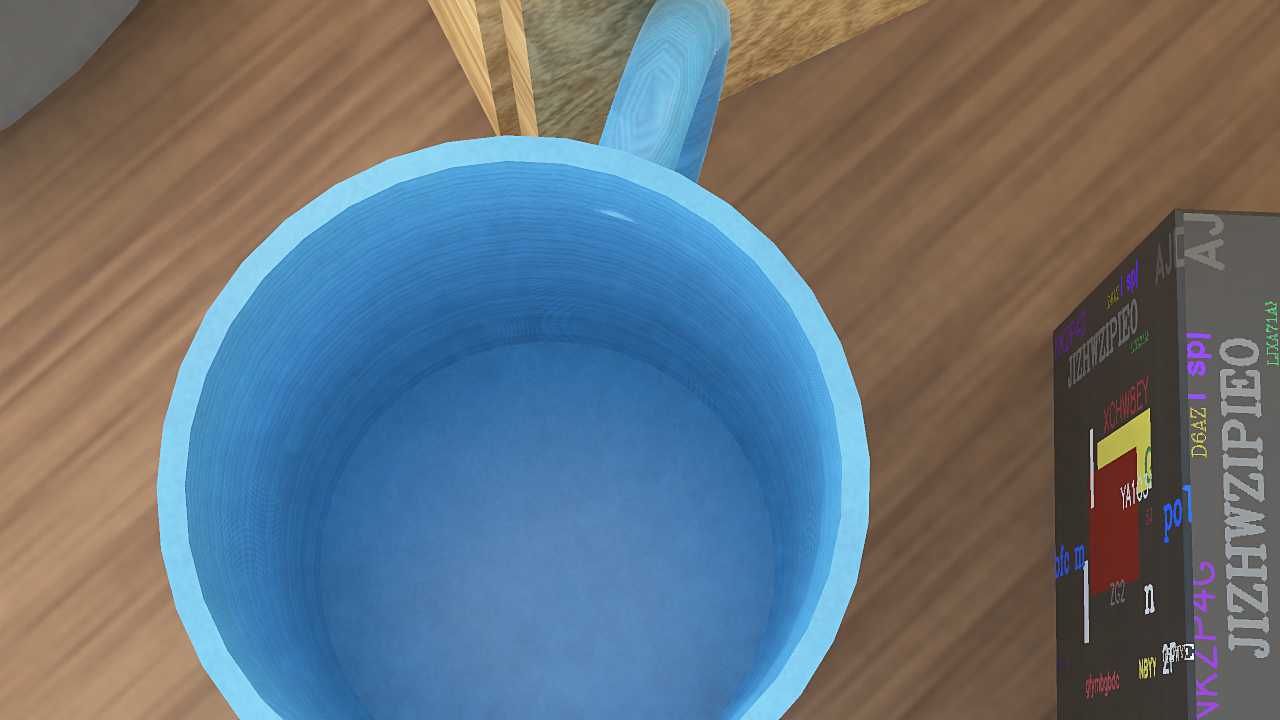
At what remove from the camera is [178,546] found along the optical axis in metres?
0.19

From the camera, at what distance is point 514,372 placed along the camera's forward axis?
0.949ft

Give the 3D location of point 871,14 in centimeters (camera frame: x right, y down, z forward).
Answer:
(3.8, -5.7, 29.9)

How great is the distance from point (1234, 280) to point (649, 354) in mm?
92

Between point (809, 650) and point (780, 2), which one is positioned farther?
point (780, 2)

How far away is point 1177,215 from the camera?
22.9 centimetres

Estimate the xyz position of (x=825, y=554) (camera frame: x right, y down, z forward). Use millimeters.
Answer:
(21, 22, 204)

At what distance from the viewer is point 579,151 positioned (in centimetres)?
20.4

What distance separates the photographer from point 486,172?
0.676 ft

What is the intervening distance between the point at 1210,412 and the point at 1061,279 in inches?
3.03

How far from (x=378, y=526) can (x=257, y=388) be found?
6.9 cm

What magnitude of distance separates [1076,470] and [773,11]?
83mm

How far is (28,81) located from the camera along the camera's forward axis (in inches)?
11.13

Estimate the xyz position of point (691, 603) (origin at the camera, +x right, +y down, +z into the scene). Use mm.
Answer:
(8, 38, 282)

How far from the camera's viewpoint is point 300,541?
0.26 metres

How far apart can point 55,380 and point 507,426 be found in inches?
2.89

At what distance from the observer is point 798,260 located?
29.8cm

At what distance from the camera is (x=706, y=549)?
0.28m

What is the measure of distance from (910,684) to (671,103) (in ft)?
0.36

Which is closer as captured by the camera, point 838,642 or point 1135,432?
point 1135,432

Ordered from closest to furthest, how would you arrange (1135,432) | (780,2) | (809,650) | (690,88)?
(809,650), (690,88), (1135,432), (780,2)

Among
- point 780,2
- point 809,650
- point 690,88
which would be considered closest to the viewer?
point 809,650

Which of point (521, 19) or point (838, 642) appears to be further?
point (838, 642)
